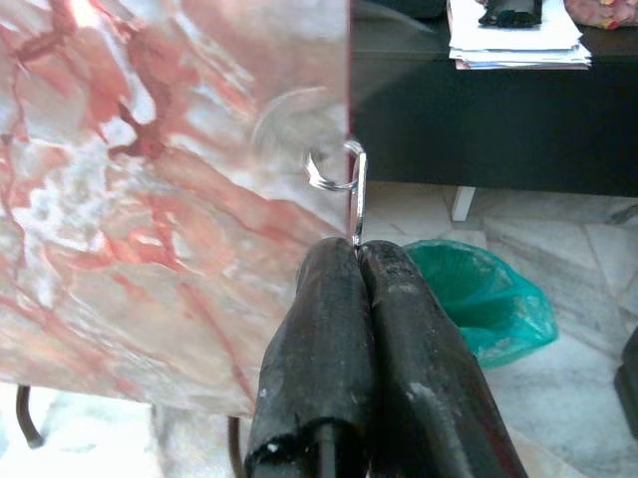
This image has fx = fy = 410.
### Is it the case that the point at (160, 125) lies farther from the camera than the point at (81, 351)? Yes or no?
no

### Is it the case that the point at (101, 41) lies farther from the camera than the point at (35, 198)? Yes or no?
no

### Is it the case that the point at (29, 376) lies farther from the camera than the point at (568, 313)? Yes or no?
no

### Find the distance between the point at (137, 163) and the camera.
Somewhere near 31.4 centimeters.

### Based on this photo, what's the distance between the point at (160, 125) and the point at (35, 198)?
16.6 centimeters or so.

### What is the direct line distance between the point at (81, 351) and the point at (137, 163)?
I'd say 39.0 centimeters.

